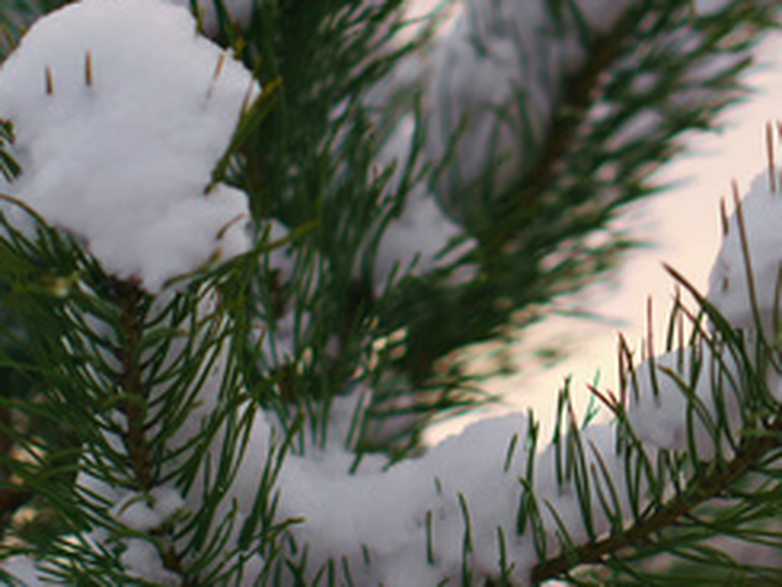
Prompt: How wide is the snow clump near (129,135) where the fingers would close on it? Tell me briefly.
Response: Maybe 2.4 inches.

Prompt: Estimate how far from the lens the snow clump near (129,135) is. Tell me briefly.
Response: 13.3 inches from the camera.

